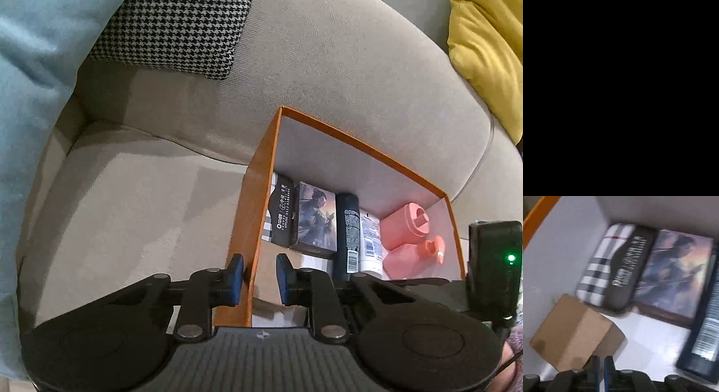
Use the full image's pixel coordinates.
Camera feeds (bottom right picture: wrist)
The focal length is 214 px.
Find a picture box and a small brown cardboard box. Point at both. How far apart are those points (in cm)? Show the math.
Picture box: pixel (673, 274), depth ≈ 17.7 cm
Small brown cardboard box: pixel (576, 332), depth ≈ 16.8 cm
Gap across the image ≈ 9.5 cm
Depth gap = 17.7 − 16.8 = 0.9 cm
Straight-line distance = √(gap across the image² + depth gap²) = √(9.5² + 0.9²) = 9.5 cm
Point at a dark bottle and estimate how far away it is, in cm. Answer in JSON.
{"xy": [716, 312], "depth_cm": 14.7}
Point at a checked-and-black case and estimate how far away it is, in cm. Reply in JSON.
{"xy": [616, 266], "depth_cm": 20.6}
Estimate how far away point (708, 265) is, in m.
0.168
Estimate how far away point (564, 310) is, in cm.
17.9
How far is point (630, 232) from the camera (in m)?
0.214
